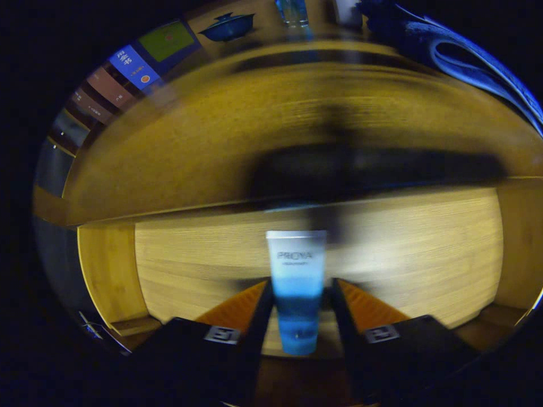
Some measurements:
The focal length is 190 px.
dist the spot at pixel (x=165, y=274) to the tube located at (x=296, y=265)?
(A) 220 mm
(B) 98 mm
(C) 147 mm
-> (C) 147 mm
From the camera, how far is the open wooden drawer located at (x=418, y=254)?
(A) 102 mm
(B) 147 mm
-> (A) 102 mm
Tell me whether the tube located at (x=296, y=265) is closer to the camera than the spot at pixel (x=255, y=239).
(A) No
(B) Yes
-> (B) Yes
